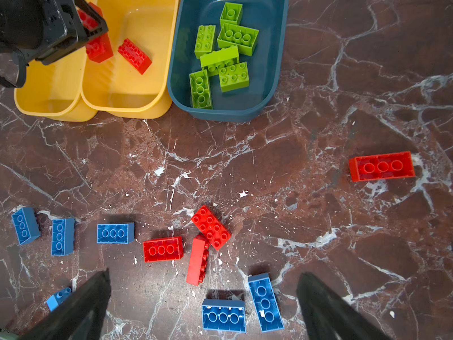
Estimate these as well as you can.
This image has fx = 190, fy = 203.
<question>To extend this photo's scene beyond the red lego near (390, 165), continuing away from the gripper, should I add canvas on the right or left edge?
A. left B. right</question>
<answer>B</answer>
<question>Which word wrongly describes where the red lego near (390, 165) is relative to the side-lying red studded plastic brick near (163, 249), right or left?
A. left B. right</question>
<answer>A</answer>
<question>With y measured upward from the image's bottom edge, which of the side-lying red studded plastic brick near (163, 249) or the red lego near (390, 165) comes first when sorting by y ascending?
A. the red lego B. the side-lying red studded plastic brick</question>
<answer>B</answer>
